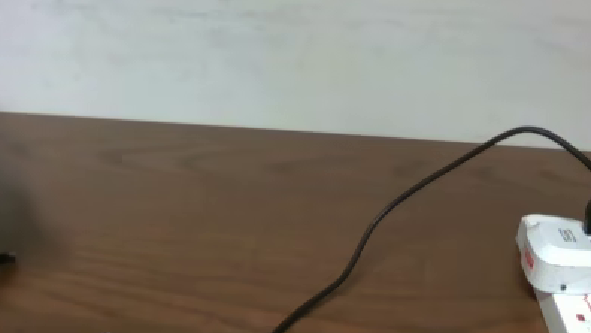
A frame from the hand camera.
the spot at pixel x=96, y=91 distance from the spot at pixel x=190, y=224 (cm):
31.4
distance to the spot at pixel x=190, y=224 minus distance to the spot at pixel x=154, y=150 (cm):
-15.0
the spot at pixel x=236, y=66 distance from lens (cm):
61.2
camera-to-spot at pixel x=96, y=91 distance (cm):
67.2
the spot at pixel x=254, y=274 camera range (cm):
38.0
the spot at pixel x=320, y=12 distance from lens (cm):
56.5
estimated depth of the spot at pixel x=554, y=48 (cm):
52.8
